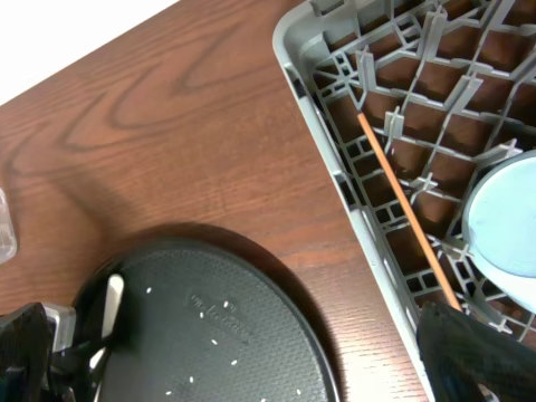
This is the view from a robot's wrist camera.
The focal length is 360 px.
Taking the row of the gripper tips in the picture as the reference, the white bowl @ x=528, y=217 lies above it.
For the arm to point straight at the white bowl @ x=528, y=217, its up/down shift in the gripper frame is 0.034 m down.
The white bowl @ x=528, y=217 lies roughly 0.232 m from the fingertips.
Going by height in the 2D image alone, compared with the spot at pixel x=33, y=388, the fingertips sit higher.
